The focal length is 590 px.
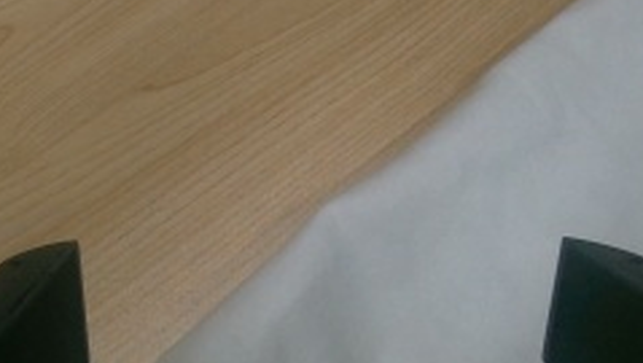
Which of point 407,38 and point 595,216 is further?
point 407,38

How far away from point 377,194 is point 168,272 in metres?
0.060

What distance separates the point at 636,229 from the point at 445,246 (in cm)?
5.9

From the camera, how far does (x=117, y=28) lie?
19.4 cm

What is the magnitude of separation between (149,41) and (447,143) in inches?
3.99

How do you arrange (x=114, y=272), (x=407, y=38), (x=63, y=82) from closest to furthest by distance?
(x=114, y=272)
(x=63, y=82)
(x=407, y=38)

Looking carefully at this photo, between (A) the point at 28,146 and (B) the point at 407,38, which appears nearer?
(A) the point at 28,146

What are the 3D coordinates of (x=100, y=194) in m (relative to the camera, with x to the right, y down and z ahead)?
(-0.063, 0.004, 0.162)

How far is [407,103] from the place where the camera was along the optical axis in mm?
195

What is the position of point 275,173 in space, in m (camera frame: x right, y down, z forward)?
(-0.014, -0.002, 0.174)

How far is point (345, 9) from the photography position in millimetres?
213

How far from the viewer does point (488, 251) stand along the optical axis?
17.0cm

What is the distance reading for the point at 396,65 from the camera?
203 millimetres

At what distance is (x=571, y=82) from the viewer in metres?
0.207

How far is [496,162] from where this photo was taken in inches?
7.25

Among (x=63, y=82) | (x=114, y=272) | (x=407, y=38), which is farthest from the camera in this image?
(x=407, y=38)

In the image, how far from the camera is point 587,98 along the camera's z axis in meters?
0.206

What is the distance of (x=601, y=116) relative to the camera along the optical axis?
0.202 meters

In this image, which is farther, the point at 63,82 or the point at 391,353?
the point at 63,82

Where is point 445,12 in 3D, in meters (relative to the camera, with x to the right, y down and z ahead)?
(0.043, -0.059, 0.219)

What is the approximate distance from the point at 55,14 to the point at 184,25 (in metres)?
0.044

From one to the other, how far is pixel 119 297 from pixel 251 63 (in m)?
0.089

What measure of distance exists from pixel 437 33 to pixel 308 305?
11.5 centimetres
